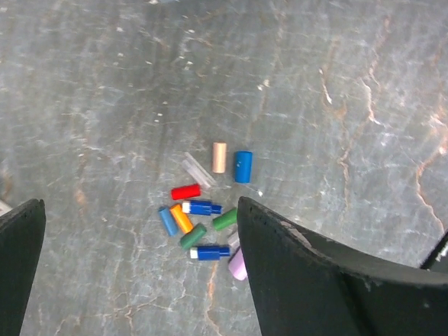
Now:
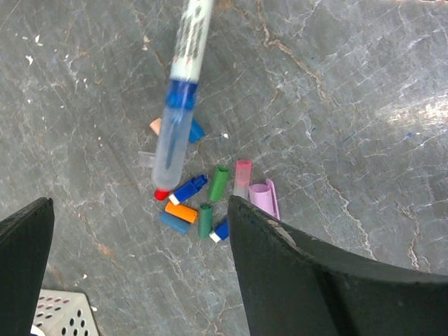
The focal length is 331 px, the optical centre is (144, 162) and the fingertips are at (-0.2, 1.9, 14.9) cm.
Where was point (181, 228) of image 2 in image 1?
[170, 229]
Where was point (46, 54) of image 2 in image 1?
[173, 10]
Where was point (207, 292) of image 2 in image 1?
[146, 284]
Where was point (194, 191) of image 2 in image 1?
[203, 213]
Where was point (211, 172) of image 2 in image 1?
[227, 208]
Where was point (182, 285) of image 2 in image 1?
[129, 268]
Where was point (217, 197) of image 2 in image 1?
[216, 229]
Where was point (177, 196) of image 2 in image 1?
[190, 207]
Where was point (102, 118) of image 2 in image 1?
[177, 103]
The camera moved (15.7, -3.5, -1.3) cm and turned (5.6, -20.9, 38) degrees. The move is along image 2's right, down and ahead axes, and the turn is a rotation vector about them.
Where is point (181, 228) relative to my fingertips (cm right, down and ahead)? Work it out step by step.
In image 1: (170, 229)
Lens distortion: small
Without the rotation = (170, 229) rotated by (-5.6, 20.9, -38) degrees = (349, 194)
Shift in x = 349 − 181 = 168 px
Pixels from centre = 349 − 144 = 205 px
Depth = (focal length × move right − pixels from centre × move ahead) ÷ shift = (331 × 15.7 − 205 × (-1.3)) ÷ 168 = (5196.7 − (-266.5)) ÷ 168 = 5463.2 ÷ 168 = 32.5 cm
Right of the camera = (x − centre x) × depth ÷ focal length = (181 − 144) × 32.5 ÷ 331 = 3.6 cm
Down from the camera = (y − centre y) × depth ÷ focal length = (228 − 162) × 32.5 ÷ 331 = 6.5 cm
From the fingertips = (right, down, depth) − fingertips = (3.6, 6.5, 32.5) − (-0.2, 1.9, 14.9) = (3.8, 4.6, 17.6) cm
Would closing now pinch that exact spot? no
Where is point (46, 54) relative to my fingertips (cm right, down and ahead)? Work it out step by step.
In image 1: (173, 10)
Lens distortion: small
Without the rotation = (173, 10) rotated by (-5.6, 20.9, -38) degrees = (196, 16)
Shift in x = 196 − 46 = 150 px
Pixels from centre = 196 − 144 = 52 px
Depth = (focal length × move right − pixels from centre × move ahead) ÷ shift = (331 × 15.7 − 52 × (-1.3)) ÷ 150 = (5196.7 − (-67.6)) ÷ 150 = 5264.3 ÷ 150 = 35.1 cm
Right of the camera = (x − centre x) × depth ÷ focal length = (46 − 144) × 35.1 ÷ 331 = -10.4 cm
Down from the camera = (y − centre y) × depth ÷ focal length = (54 − 162) × 35.1 ÷ 331 = -11.5 cm
From the fingertips = (right, down, depth) − fingertips = (-10.4, -11.5, 35.1) − (-0.2, 1.9, 14.9) = (-10.2, -13.4, 20.2) cm
Would closing now pinch that exact spot? no
